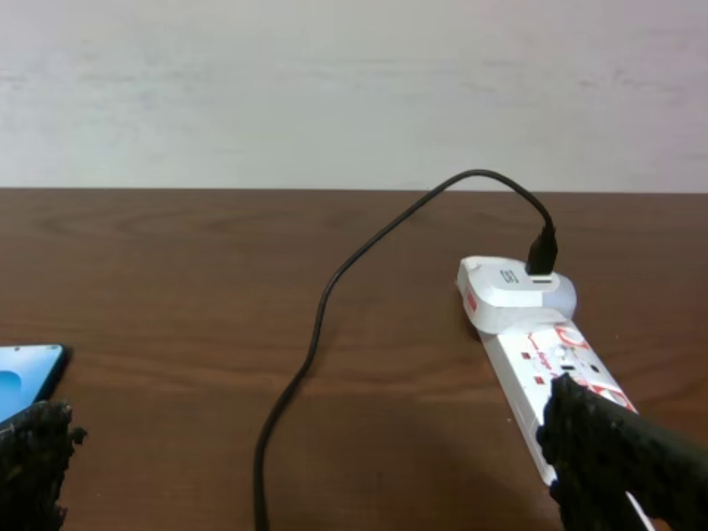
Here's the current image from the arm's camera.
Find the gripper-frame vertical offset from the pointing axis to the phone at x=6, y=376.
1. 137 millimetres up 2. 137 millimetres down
2. 137 millimetres down
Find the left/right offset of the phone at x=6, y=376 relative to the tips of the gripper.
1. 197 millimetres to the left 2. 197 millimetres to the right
1. 197 millimetres to the left
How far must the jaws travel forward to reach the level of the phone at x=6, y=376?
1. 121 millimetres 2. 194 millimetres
2. 194 millimetres
